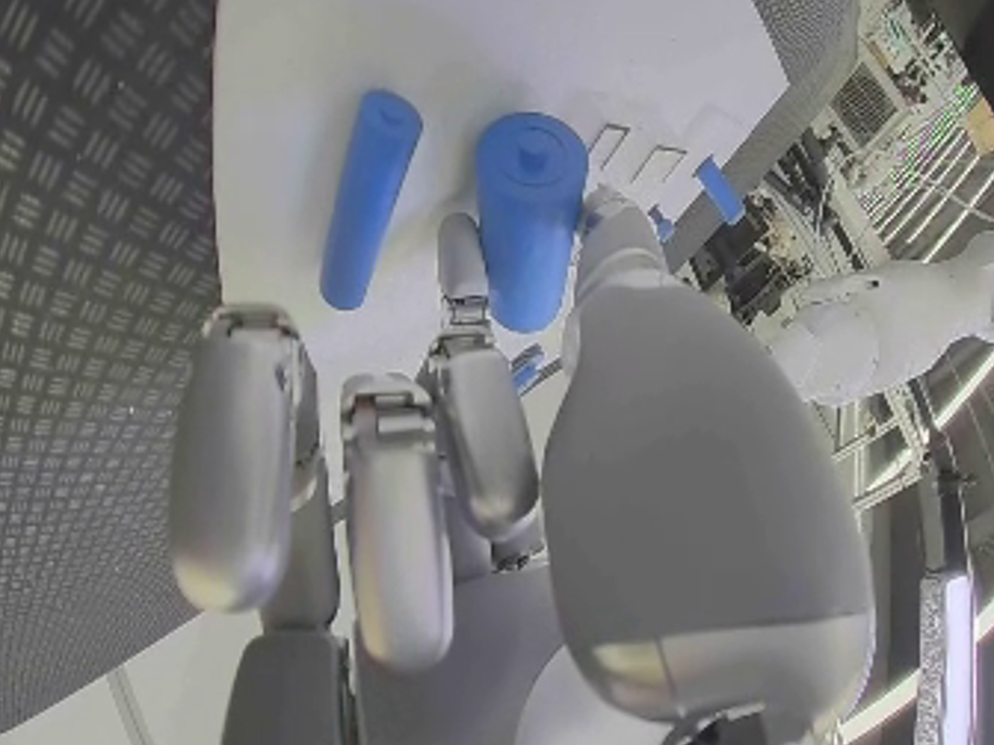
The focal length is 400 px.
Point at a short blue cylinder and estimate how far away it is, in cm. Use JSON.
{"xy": [386, 125], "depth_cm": 7.4}
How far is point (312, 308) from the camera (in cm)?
11.6
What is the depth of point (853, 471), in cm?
227.3
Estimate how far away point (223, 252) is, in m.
0.076
